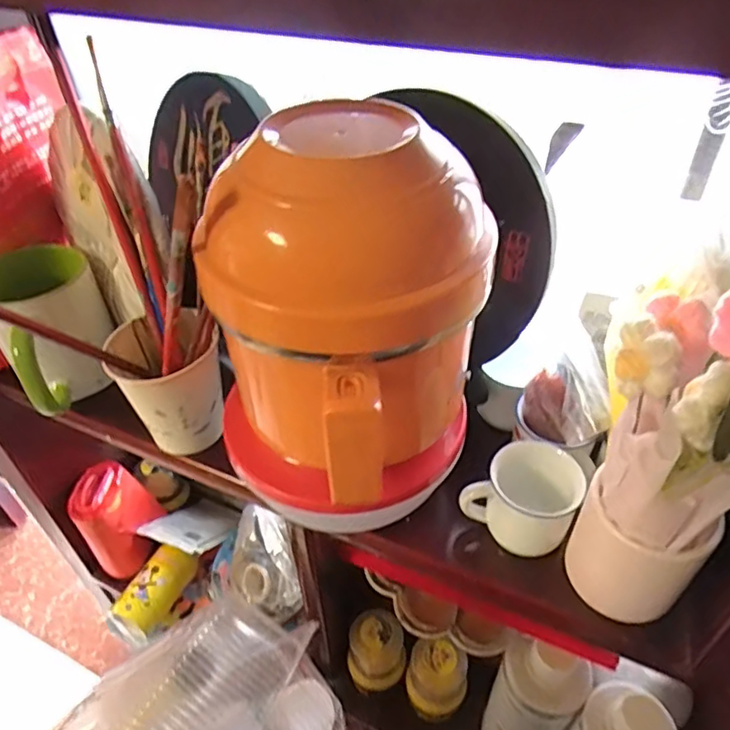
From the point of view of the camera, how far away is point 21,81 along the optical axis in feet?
1.43

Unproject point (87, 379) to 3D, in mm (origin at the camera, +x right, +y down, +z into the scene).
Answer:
(-221, 11, 457)

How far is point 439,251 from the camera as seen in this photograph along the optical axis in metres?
0.25

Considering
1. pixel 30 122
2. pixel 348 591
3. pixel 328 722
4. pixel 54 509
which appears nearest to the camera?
pixel 328 722

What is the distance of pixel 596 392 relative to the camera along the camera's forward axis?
0.34 metres

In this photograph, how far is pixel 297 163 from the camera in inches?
8.78

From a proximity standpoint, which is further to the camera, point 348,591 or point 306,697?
point 348,591

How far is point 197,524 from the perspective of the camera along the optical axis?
660 mm

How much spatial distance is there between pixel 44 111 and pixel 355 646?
1.722 feet

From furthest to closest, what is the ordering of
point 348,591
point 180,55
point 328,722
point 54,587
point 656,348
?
point 54,587 > point 348,591 > point 180,55 > point 328,722 > point 656,348

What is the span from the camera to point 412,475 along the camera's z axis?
0.32m

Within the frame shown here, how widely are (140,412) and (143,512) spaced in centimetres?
30.5

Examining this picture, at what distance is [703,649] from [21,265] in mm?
521

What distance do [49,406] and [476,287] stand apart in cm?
33.7

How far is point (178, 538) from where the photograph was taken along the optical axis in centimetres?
61.6

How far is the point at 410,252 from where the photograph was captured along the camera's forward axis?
243 mm

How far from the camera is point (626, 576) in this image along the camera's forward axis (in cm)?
29.8

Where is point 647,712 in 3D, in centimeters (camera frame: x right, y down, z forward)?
(18.1, 22.3, 36.4)

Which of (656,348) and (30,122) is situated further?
(30,122)

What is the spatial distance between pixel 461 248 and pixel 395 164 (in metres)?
0.05

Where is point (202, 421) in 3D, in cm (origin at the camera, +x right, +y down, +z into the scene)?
(-11.3, 3.9, 40.0)

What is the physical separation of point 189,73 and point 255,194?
218mm

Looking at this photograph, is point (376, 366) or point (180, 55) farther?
point (180, 55)
